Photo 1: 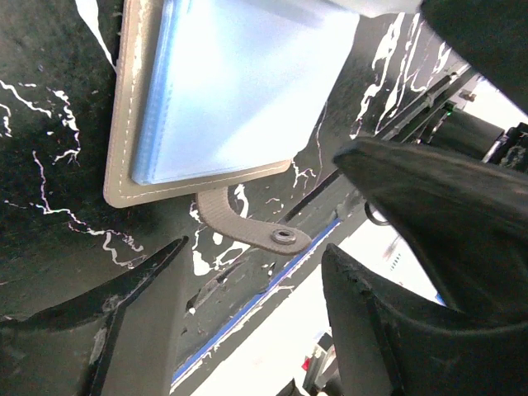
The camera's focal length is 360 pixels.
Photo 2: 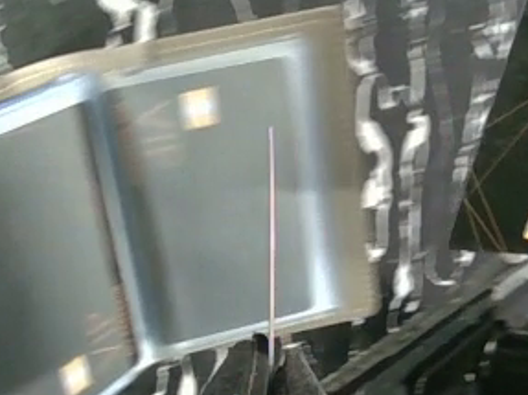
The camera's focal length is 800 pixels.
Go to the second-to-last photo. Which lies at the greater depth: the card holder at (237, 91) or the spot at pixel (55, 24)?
The card holder at (237, 91).

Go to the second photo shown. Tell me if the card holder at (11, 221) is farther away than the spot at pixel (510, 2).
no

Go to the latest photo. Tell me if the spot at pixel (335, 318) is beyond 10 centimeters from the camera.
yes

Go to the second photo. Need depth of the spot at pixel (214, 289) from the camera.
I'd estimate 25.7 centimeters.

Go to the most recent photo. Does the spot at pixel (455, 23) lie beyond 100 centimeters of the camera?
no

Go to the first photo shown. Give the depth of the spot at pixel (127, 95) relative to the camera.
Estimated at 9.5 centimeters.

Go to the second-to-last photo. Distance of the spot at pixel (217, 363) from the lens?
Looks like 29.6 centimeters.

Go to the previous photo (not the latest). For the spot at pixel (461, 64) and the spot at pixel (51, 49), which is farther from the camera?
That's the spot at pixel (461, 64).

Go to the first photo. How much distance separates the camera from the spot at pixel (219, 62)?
Maybe 10.0 centimeters.

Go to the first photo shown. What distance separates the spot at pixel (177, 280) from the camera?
About 12.4 centimeters.

